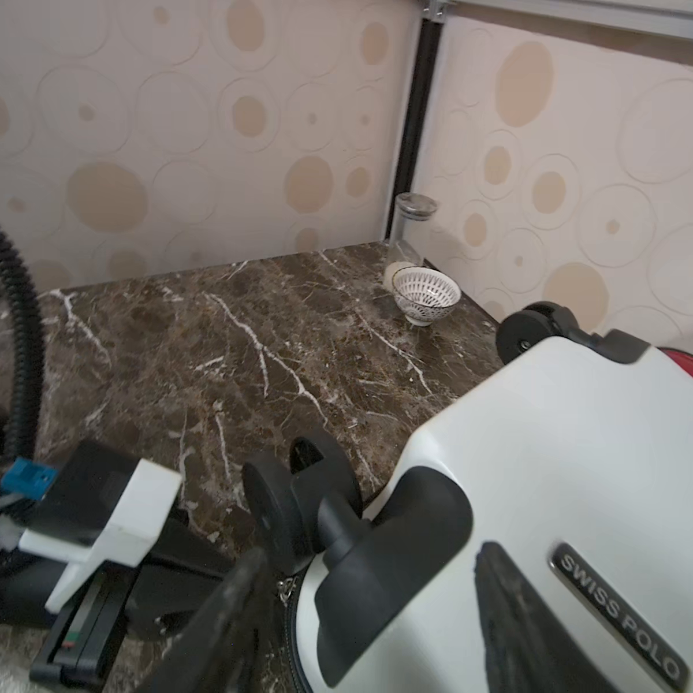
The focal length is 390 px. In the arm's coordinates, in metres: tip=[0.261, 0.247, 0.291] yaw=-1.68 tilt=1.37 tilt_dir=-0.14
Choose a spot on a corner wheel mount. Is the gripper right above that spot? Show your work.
Corner wheel mount: at (420, 506)
Where the gripper would land: (341, 661)
Error right in the image ~ 0.030 m
Error up in the image ~ 0.051 m
Image right, in the arm's axes = (cos(yaw), sin(yaw)) = (cos(-1.68), sin(-1.68)) = (-0.109, -0.994)
Image up, in the arm's axes = (-sin(yaw), cos(yaw)) = (0.994, -0.109)
Move = error right * image right + error up * image up = 0.030 * (-0.109, -0.994) + 0.051 * (0.994, -0.109) = (0.047, -0.035) m
Goal = tip + move = (0.261, 0.247) + (0.047, -0.035) = (0.308, 0.212) m
Length of the move = sqrt(0.047**2 + (-0.035)**2) = 0.059 m
Lined up (within 0.02 m)? 0.059 >= 0.02, so no
